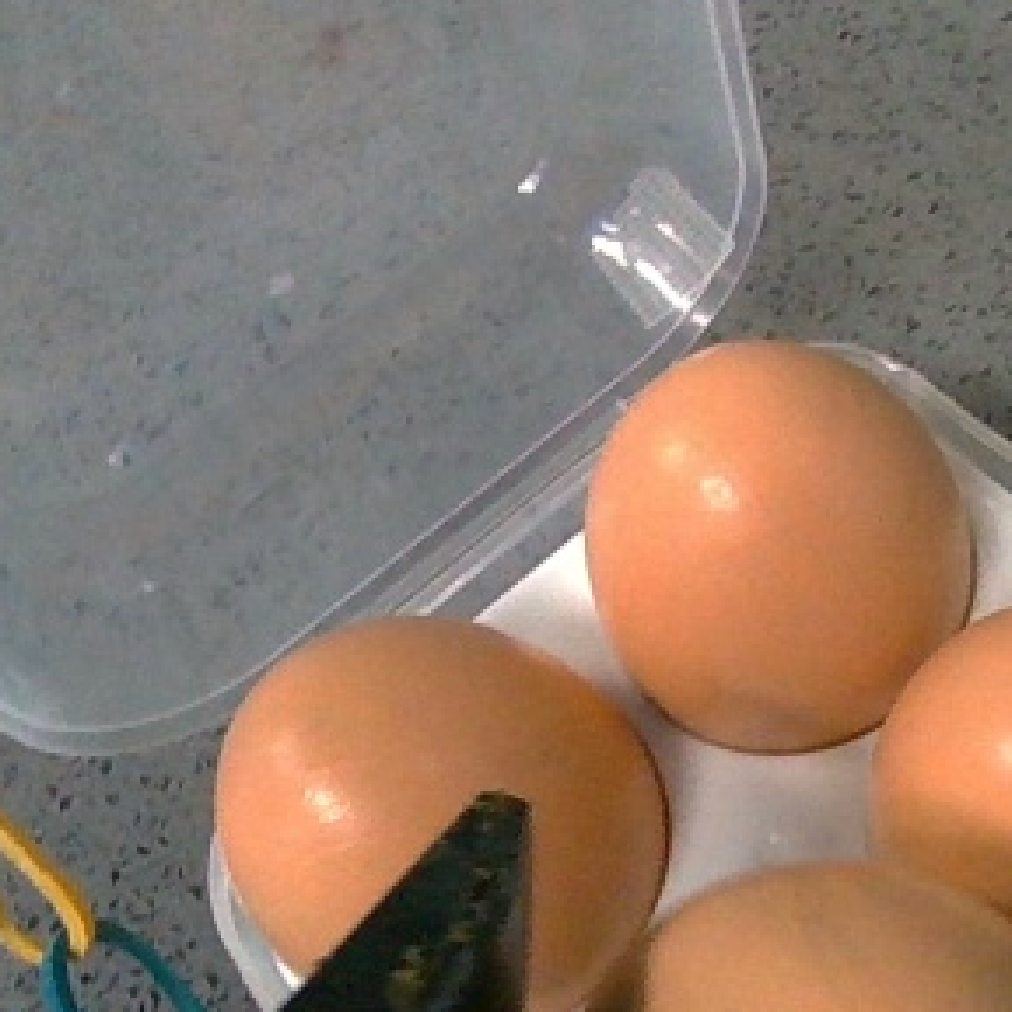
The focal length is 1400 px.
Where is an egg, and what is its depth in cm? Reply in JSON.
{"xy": [369, 737], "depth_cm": 12.4}
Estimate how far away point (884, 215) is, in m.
0.23
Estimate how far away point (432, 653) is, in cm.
13.2
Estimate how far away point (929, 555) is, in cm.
13.3
